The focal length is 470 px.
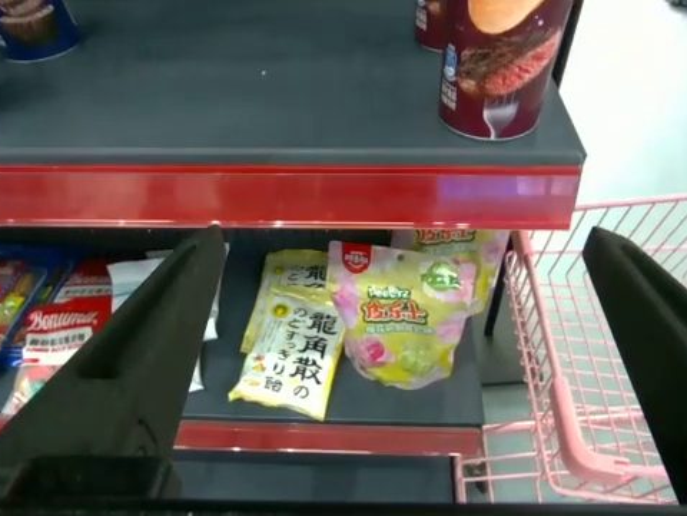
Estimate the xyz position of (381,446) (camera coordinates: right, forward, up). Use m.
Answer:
(0.049, 0.615, -0.247)

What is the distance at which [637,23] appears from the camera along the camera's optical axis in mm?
2479

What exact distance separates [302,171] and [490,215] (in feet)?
0.392

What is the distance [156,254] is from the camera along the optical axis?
0.745 metres

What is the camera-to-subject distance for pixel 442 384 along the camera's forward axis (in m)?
0.626

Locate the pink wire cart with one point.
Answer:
[567, 416]

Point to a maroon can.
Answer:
(497, 65)

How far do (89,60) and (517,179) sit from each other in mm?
362

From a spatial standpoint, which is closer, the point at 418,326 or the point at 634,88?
the point at 418,326

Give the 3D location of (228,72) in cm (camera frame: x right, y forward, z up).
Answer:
(-9.1, 37.6, 14.7)

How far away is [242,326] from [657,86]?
2290 mm

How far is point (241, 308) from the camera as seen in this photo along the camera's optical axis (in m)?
0.725

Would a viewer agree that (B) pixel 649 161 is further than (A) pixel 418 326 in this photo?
Yes

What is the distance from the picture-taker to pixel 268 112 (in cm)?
32.8

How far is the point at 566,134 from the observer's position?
0.941 feet

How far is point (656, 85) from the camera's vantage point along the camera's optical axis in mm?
2100

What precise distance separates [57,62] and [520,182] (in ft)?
1.293

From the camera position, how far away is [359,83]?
0.348 metres

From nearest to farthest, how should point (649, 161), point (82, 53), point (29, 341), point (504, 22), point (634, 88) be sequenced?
point (504, 22) → point (82, 53) → point (29, 341) → point (649, 161) → point (634, 88)
